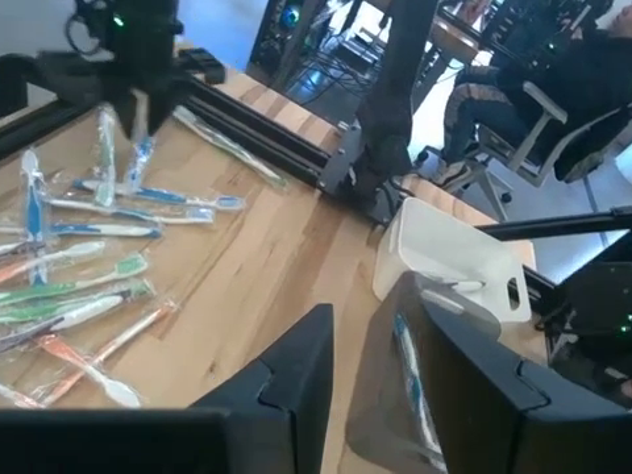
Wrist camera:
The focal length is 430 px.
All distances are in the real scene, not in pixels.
<question>How far is the spot at (460, 153) away from the spot at (453, 212)?</question>
<answer>167 cm.</answer>
<question>Looking at this photo, what's the depth of the spot at (626, 63)?</question>
<answer>163 cm.</answer>
<question>Calculate the distance from the spot at (515, 210) to the spot at (156, 111).</question>
<answer>256 cm.</answer>
<question>I'd like the distance from the camera to the spot at (562, 83).</question>
<answer>176 cm.</answer>
<question>what is distance between the spot at (626, 63) and the spot at (17, 167)</question>
<answer>205 cm.</answer>
